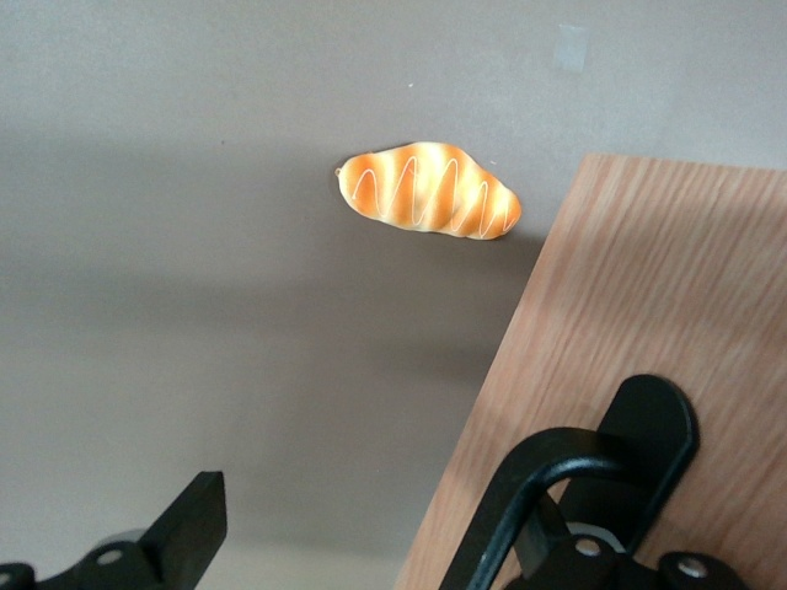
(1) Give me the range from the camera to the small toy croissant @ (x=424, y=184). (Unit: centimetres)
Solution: 31.9cm
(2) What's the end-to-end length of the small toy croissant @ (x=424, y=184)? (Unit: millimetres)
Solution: 131mm
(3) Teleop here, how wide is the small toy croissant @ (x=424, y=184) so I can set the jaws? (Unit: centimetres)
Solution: 6.0cm
